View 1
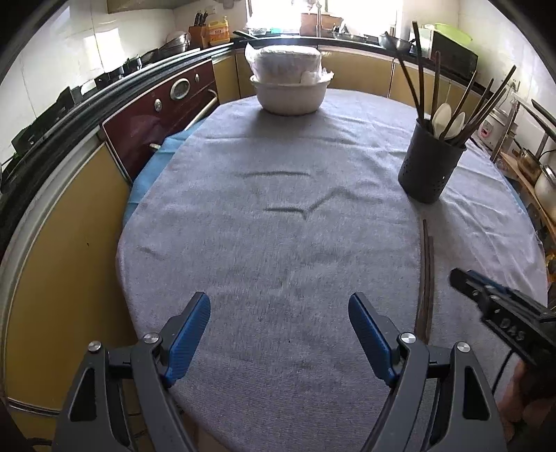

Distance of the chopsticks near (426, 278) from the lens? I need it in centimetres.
18.9
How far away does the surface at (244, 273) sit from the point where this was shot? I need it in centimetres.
20.8
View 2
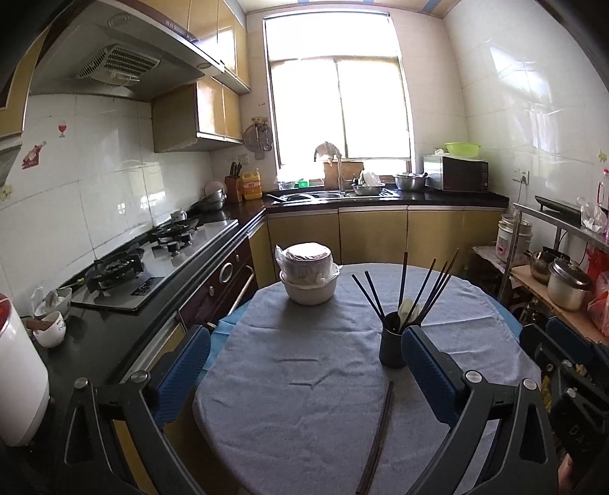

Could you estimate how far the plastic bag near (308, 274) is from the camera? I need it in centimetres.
64.4
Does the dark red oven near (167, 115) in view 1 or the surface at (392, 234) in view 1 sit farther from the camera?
dark red oven near (167, 115) in view 1
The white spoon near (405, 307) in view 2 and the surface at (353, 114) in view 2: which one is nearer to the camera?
white spoon near (405, 307) in view 2
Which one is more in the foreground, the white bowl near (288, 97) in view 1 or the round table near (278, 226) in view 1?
round table
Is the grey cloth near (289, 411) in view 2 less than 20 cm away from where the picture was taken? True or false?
False.
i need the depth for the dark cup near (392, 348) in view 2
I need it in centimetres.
42.1
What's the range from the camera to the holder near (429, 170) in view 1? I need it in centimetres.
21.5
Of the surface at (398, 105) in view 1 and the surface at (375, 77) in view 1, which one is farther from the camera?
surface at (375, 77) in view 1
